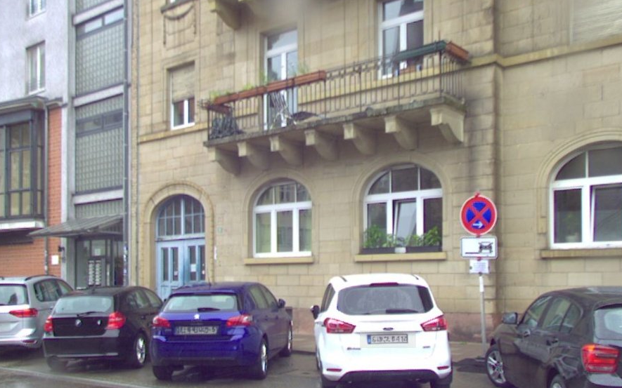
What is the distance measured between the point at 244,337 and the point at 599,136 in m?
7.56

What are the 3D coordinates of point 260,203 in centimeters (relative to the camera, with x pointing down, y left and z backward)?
(23, 133, -1810)

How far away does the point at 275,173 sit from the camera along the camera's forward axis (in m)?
17.2

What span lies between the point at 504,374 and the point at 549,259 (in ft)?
18.5

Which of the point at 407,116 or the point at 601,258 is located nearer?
the point at 601,258

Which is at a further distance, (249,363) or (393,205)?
(393,205)

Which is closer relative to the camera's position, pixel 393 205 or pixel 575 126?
pixel 575 126

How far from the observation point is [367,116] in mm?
14518

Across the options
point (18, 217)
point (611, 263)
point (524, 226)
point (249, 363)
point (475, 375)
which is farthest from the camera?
point (18, 217)

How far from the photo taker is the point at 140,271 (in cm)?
2047

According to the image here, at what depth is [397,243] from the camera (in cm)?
1515

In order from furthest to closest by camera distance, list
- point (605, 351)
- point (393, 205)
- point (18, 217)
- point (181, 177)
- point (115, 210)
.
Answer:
point (18, 217) → point (115, 210) → point (181, 177) → point (393, 205) → point (605, 351)

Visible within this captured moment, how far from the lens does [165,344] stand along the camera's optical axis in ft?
33.1

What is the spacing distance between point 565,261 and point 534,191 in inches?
56.2

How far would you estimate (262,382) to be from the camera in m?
10.3

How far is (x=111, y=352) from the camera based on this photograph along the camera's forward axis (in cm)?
1122

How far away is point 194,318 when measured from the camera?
10.1 meters

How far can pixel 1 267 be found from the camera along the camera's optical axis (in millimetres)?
25336

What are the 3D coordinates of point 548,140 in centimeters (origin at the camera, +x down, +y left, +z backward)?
(-95, -445, -1379)

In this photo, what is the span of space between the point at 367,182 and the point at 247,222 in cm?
355

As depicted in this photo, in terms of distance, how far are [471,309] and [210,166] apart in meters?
8.42

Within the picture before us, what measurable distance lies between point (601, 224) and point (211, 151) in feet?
28.9

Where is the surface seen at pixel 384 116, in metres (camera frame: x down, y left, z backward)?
(-1.47, -1.44, -14.36)
